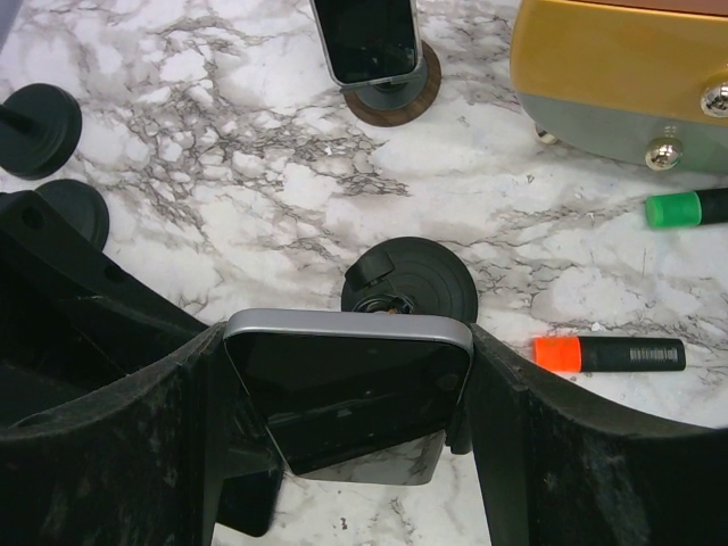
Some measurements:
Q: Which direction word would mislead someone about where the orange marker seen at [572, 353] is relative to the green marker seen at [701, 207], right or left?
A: Right.
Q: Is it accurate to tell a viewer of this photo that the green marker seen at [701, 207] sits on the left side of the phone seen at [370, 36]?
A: No.
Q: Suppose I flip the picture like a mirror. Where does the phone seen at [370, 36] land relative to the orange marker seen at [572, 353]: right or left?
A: Right.
